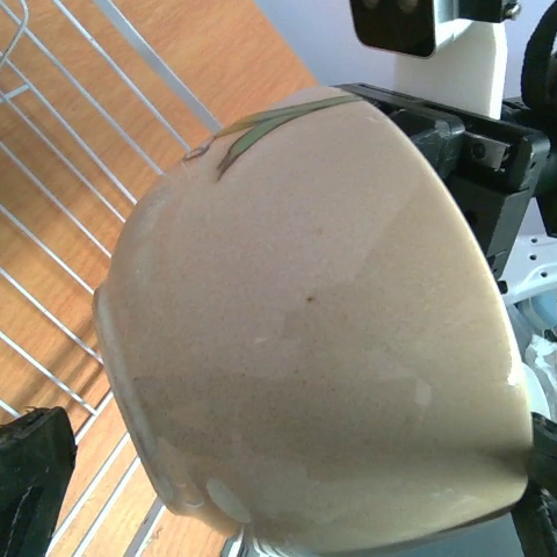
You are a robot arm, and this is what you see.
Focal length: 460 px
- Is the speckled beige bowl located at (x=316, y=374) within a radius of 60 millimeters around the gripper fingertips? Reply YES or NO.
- YES
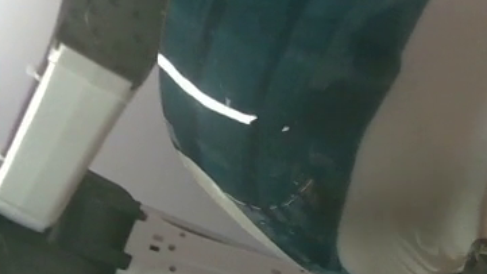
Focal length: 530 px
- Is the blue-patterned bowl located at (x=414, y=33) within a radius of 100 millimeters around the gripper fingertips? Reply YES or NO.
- YES
